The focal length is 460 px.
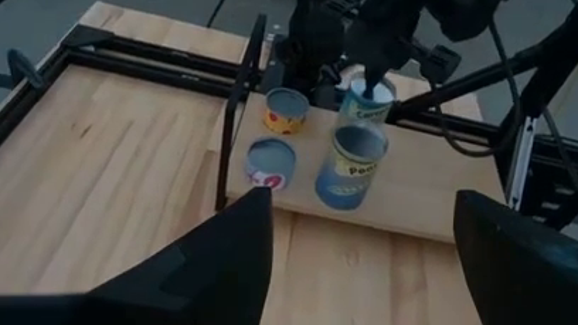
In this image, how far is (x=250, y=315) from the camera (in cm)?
8.9

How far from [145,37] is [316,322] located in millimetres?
571

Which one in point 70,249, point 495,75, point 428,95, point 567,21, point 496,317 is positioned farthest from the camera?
point 428,95

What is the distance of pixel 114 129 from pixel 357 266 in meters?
0.390

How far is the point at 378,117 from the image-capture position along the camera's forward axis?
61.1cm

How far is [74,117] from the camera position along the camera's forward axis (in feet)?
2.214

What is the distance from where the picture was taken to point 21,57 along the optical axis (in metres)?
0.689

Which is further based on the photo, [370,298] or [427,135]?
[427,135]

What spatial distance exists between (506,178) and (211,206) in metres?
0.473

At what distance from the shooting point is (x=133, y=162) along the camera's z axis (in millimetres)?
642

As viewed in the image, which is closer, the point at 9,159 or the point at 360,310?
the point at 360,310

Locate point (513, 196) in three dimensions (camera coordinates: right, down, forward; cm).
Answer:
(35.8, 5.5, 70.3)

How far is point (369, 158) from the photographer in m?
0.524

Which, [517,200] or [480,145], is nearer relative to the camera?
[517,200]

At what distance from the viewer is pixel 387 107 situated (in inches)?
23.86

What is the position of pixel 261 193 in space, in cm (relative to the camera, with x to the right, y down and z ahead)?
(-0.6, 0.7, 10.3)

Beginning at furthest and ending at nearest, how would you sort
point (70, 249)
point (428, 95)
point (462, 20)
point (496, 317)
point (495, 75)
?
1. point (428, 95)
2. point (495, 75)
3. point (70, 249)
4. point (462, 20)
5. point (496, 317)

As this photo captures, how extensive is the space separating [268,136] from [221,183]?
88mm

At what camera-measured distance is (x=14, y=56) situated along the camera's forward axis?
0.686m

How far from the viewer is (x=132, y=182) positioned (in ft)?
2.035

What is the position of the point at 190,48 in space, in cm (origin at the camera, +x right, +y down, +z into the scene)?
(-17.3, -20.2, 82.4)

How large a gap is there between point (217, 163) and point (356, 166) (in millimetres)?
222

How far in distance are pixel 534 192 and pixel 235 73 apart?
580 millimetres
